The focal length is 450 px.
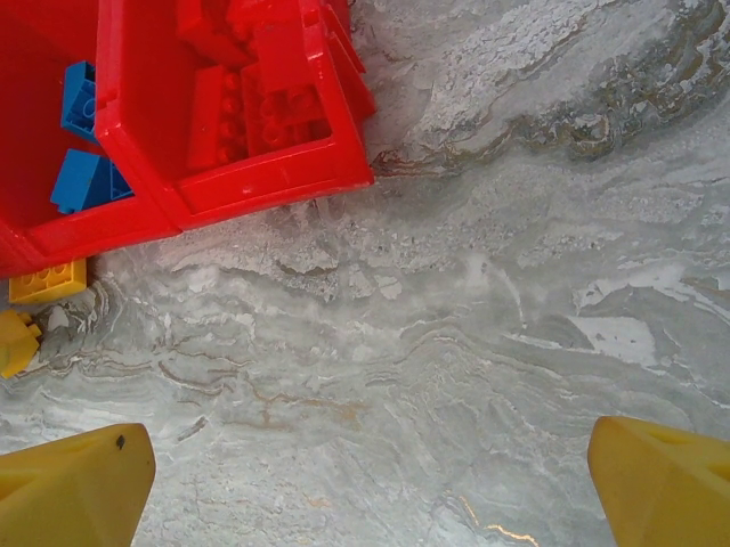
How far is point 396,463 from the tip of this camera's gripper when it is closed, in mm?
142

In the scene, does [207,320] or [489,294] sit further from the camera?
[207,320]

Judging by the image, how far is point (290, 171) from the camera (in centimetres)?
22.1

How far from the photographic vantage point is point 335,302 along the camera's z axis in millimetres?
249

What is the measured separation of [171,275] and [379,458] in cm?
17.8

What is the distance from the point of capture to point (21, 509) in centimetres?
6.1

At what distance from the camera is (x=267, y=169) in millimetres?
222

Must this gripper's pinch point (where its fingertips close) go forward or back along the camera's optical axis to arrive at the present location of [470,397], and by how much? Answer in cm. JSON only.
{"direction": "forward", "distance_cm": 12.2}

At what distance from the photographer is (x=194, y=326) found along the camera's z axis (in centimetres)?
28.0

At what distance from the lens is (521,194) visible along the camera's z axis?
223 millimetres

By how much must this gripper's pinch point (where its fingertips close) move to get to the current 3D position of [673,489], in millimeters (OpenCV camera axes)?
(47, -1, -24)

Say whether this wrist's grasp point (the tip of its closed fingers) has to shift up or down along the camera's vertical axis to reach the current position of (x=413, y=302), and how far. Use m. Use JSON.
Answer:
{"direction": "up", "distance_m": 0.021}

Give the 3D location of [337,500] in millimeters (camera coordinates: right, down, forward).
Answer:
(-15, 117, 229)

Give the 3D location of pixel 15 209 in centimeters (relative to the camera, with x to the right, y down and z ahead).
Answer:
(-22.5, -4.2, 28.2)

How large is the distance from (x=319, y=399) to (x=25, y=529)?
0.606 ft

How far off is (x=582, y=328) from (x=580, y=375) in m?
0.021

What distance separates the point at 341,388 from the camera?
0.783 ft

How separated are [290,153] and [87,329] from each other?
0.697 feet

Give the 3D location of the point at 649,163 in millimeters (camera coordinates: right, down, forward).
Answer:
(131, -51, 204)

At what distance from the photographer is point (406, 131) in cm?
25.1

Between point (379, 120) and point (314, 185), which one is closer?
point (314, 185)

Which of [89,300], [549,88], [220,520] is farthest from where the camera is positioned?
[89,300]

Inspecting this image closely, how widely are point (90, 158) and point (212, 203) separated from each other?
11.5 cm

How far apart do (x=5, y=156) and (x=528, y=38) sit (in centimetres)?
32.6

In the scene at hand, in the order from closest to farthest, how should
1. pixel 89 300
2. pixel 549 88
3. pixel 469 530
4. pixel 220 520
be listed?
1. pixel 469 530
2. pixel 549 88
3. pixel 220 520
4. pixel 89 300

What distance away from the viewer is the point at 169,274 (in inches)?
11.60
